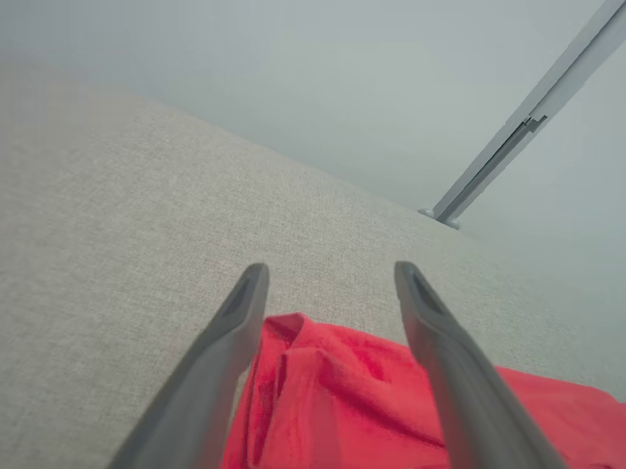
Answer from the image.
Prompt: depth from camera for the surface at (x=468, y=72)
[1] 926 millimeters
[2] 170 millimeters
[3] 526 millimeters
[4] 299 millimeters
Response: 3

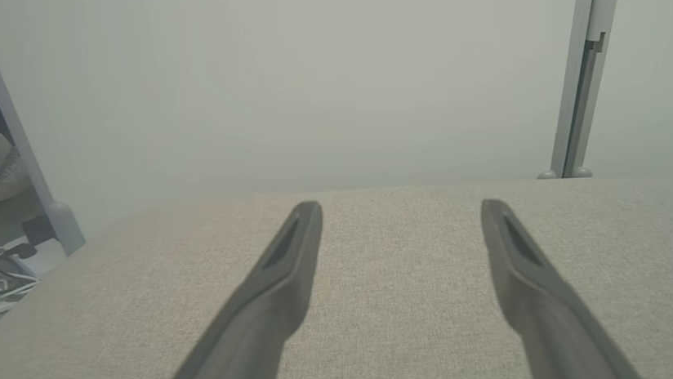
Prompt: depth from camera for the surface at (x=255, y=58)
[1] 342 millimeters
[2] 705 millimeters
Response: 2

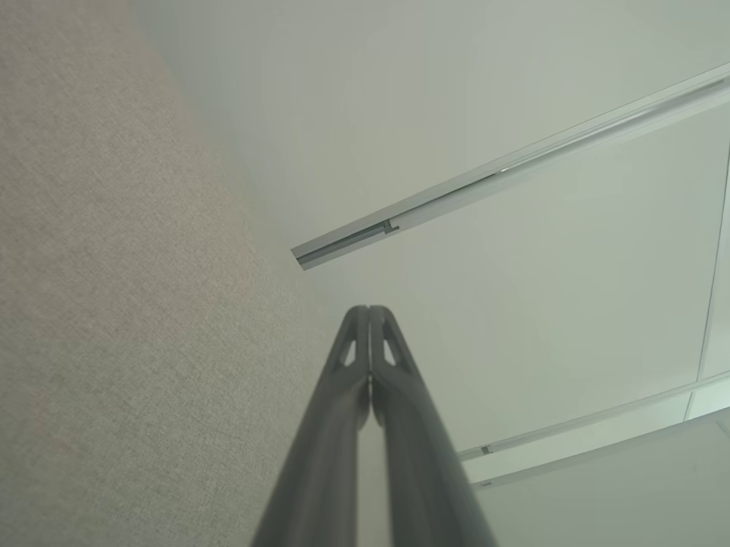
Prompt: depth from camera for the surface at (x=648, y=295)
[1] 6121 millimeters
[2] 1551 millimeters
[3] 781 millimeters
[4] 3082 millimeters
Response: 3

